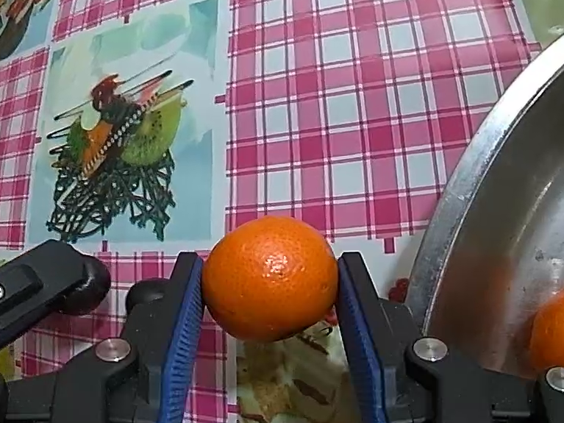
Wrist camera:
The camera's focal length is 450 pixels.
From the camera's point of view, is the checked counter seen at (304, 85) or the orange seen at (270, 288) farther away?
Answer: The checked counter is further away.
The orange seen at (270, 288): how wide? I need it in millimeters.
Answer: I'd put it at 36 mm.
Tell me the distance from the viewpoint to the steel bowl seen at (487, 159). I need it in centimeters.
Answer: Looks like 11.2 cm.
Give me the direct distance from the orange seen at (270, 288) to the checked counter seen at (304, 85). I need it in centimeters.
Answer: ~9.3 cm
